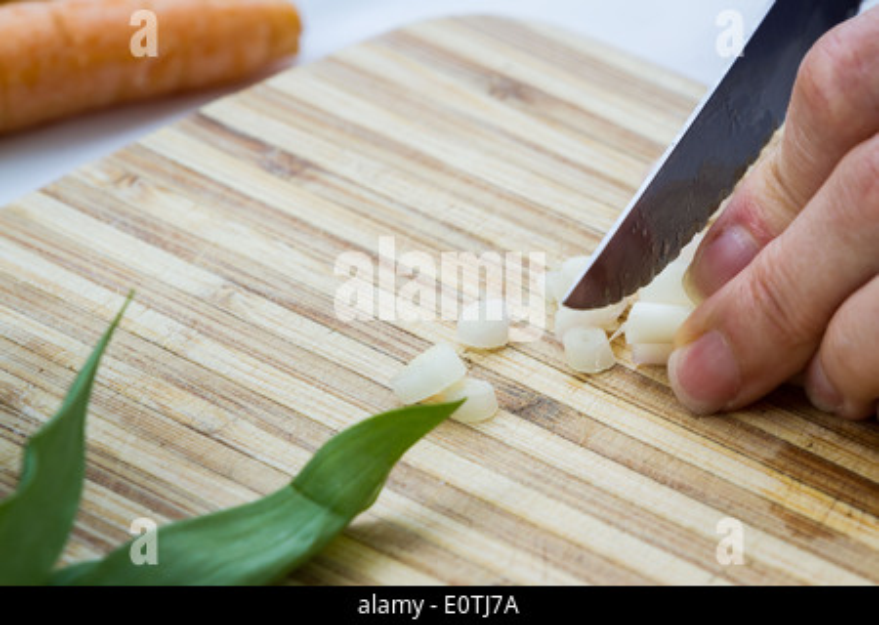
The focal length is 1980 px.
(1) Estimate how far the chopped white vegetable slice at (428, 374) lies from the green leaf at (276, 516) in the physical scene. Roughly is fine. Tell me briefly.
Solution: Best guess: 2 inches.
